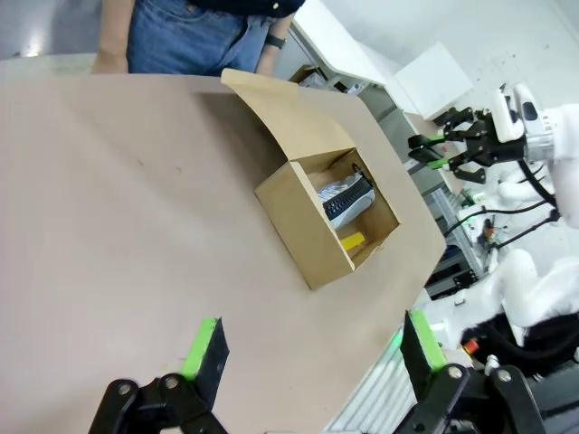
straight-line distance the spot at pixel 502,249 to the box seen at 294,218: 2356 mm
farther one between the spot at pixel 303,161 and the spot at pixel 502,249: the spot at pixel 502,249
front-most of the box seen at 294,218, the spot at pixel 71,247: the spot at pixel 71,247
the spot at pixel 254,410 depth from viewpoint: 343 mm
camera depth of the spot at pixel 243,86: 514 mm
